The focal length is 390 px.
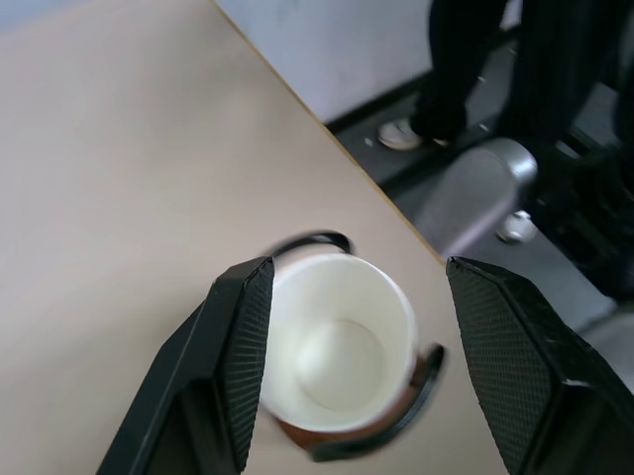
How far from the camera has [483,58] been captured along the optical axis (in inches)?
35.04

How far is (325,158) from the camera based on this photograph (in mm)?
327

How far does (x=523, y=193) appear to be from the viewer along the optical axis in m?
0.390

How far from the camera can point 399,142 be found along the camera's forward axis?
1104mm

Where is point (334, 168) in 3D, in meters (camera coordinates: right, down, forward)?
(0.014, -0.058, 0.323)

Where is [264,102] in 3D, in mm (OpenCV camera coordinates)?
(-48, -126, 358)

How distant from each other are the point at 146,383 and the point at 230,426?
0.052 feet

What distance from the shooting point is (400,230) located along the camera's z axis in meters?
0.295

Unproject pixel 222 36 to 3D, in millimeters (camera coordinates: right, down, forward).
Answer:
(-97, -210, 399)

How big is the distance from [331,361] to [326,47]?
0.835 metres

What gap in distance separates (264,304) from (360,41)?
974 millimetres

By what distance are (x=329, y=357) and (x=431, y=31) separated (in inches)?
34.16

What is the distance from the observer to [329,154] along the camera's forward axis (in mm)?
329

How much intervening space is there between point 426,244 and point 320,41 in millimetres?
741

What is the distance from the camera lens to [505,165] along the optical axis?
15.39 inches

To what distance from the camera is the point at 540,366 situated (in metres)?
0.062

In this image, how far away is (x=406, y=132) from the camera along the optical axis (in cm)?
110.6
